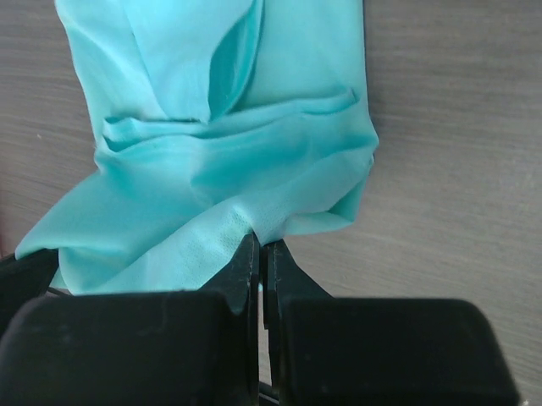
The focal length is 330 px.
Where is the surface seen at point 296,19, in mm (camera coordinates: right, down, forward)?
(15, -110, 198)

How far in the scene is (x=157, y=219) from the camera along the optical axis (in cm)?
23.5

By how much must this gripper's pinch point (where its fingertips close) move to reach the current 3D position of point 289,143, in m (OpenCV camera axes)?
(0.014, -0.057, 0.068)

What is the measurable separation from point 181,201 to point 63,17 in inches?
6.54

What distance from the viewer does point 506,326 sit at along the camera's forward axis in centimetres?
22.1

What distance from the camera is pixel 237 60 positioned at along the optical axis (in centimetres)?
21.3

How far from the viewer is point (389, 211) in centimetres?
22.4

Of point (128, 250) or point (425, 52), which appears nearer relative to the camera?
point (425, 52)

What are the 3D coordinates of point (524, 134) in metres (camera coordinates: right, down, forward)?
(0.137, -0.037, 0.179)

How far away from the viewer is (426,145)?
7.88 inches

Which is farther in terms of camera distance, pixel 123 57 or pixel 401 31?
pixel 123 57

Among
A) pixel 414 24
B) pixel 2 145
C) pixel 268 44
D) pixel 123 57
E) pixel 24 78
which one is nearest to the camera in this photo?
pixel 414 24

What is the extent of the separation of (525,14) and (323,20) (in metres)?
0.100

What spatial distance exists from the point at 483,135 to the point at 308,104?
4.02 inches

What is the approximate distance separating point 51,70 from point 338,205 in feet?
0.952

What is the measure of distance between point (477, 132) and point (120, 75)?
24.6cm

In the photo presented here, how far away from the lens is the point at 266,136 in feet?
0.719

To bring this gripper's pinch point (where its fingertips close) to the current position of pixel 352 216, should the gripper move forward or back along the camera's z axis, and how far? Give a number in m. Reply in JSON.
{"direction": "forward", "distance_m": 0.058}

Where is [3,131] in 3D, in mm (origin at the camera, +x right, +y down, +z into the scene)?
(-296, -78, 362)

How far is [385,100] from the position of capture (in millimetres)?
200

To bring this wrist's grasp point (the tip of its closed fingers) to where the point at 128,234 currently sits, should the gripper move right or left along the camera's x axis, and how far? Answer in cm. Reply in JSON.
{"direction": "left", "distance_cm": 9.3}

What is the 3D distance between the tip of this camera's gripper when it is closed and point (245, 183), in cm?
9.4

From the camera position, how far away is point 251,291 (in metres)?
0.084

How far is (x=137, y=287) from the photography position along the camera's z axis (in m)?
0.187

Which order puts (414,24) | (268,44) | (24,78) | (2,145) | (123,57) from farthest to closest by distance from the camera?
1. (2,145)
2. (24,78)
3. (123,57)
4. (268,44)
5. (414,24)

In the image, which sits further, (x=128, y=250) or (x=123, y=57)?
(x=123, y=57)
